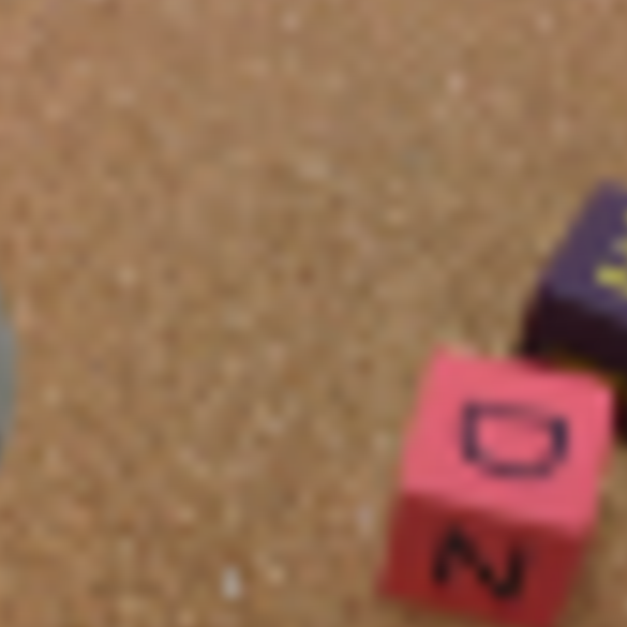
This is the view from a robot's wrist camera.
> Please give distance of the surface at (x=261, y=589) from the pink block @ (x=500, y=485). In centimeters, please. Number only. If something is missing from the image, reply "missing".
5.4
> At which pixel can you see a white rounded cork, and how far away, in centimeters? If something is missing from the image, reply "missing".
missing
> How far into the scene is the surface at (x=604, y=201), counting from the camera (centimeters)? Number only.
32.4
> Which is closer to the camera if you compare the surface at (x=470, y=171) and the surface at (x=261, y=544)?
surface at (x=261, y=544)
